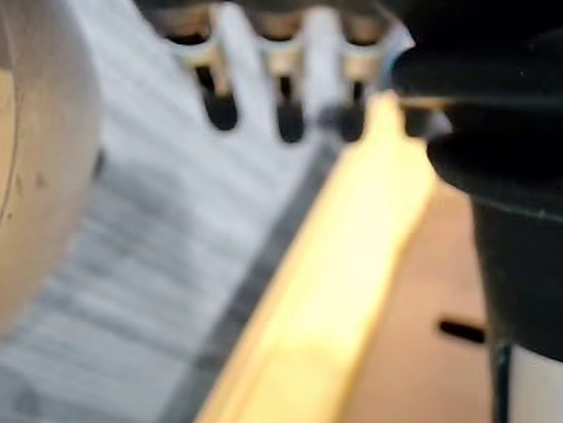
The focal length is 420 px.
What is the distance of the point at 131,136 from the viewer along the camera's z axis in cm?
58.0

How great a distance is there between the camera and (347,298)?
540 millimetres

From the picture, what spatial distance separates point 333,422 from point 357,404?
38 millimetres

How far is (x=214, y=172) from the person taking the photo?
0.653 m

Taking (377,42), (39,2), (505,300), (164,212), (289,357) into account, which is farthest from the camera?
(164,212)

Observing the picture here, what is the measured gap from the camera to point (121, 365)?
0.579 meters

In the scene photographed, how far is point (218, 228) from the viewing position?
65.9 centimetres

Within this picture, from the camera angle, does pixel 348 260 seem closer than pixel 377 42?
No

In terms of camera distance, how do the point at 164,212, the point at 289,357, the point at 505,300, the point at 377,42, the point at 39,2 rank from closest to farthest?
the point at 505,300 < the point at 377,42 < the point at 39,2 < the point at 289,357 < the point at 164,212

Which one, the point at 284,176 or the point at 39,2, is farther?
the point at 284,176

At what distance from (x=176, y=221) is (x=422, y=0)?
0.587 metres

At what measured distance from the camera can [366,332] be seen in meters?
0.556

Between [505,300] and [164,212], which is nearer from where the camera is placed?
[505,300]

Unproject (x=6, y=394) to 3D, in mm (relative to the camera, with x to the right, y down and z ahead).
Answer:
(-322, 215, 503)

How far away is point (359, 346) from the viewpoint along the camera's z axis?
55.0 cm

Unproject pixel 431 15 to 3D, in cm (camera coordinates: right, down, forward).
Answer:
(2.3, -2.9, 6.3)

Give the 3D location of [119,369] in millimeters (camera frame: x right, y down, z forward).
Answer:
(-219, 216, 577)

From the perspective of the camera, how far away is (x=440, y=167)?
0.207 feet

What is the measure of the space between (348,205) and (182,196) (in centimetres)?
24.7

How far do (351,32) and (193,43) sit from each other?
46mm

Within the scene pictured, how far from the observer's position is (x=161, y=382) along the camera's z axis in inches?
24.01

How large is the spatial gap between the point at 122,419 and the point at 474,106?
0.649 metres

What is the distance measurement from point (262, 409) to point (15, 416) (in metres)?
0.296
